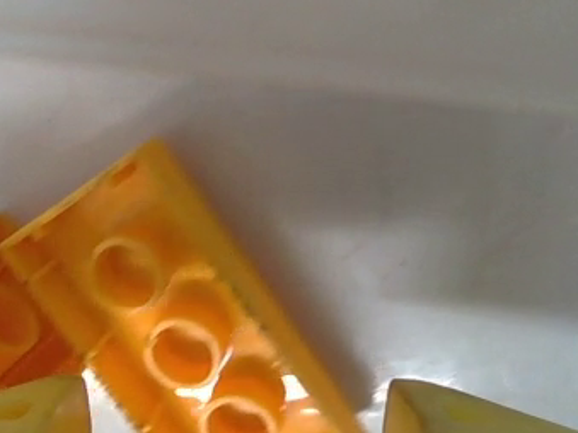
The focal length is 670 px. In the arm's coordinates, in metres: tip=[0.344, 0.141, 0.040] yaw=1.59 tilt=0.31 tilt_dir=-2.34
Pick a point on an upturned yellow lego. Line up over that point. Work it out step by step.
Upturned yellow lego: at (190, 350)
Going straight down, the gripper lands at: (262, 344)
Gap right in the picture: about -0.012 m
Gap up in the picture: about -0.002 m
Picture right, in the arm's axes = (cos(yaw), sin(yaw)) = (cos(1.59), sin(1.59)) = (-0.019, 1.000)
Picture up, in the arm's axes = (-sin(yaw), cos(yaw)) = (-1.000, -0.019)
Move = gap right * picture right + gap up * picture up = -0.012 * (-0.019, 1.000) + (-0.002) * (-1.000, -0.019) = (0.002, -0.012) m
New position = tip + move = (0.344, 0.141) + (0.002, -0.012) = (0.346, 0.129) m
Length of the move = sqrt(0.002^2 + (-0.012)^2) = 0.012 m
Lined up already (within 0.02 m)? 0.012 < 0.02, so yes
